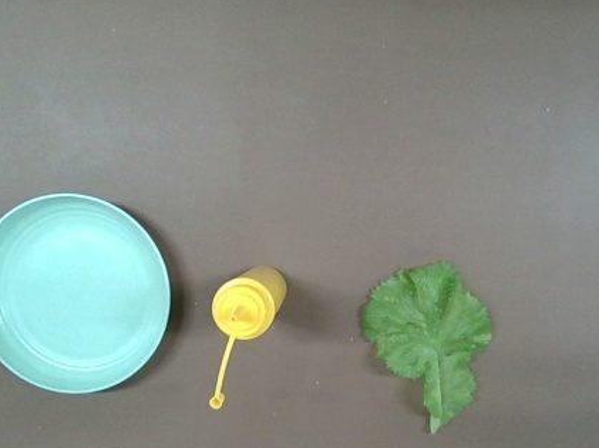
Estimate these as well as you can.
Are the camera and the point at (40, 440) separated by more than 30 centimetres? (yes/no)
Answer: yes
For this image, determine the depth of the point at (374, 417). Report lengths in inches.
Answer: 21.7 inches from the camera.
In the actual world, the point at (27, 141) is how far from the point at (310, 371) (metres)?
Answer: They're about 0.369 metres apart.
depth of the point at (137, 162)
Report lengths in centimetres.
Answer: Somewhere near 56.4 centimetres.
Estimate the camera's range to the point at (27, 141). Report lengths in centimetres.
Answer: About 57.1 centimetres from the camera.
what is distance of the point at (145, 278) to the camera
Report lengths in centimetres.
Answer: Estimated at 55.5 centimetres.
